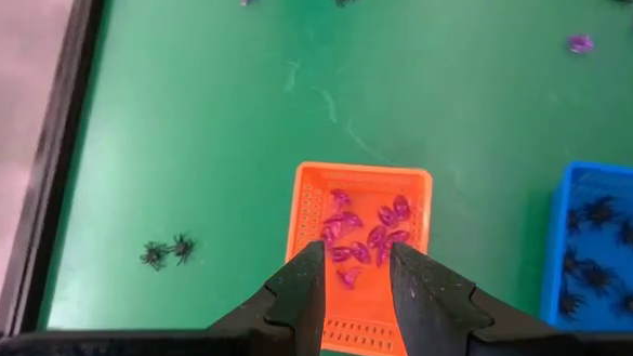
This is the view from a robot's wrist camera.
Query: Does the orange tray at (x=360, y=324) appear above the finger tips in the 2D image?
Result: No.
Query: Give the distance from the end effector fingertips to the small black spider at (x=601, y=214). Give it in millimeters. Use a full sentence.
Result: The small black spider at (x=601, y=214) lies roughly 296 mm from the fingertips.
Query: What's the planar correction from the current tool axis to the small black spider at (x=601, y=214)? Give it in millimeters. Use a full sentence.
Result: The in-plane displacement from the gripper axis to the small black spider at (x=601, y=214) amounts to 226 mm to the right and 62 mm down.
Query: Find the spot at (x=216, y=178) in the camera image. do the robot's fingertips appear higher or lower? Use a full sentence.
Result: In the camera image, the robot's fingertips appear lower than the spot at (x=216, y=178).
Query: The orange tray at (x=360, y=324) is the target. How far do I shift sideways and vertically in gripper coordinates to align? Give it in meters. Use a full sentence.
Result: Aligning the claw with the orange tray at (x=360, y=324) in the tool frame takes 0.021 m to the right and 0.166 m down.
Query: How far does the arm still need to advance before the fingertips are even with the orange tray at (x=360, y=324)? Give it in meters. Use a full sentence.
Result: For the fingertips to be even with the orange tray at (x=360, y=324), the arm must advance 0.167 m.
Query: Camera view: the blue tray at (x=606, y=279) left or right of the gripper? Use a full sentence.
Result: With respect to the fingers, the blue tray at (x=606, y=279) is located on the right.
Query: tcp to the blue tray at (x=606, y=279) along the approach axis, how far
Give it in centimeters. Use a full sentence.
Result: The fingertips would come level with the blue tray at (x=606, y=279) after a forward move of 15.6 cm.
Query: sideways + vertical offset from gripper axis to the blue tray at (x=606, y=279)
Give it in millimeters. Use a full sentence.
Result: The in-plane displacement from the gripper axis to the blue tray at (x=606, y=279) amounts to 226 mm to the right and 111 mm down.
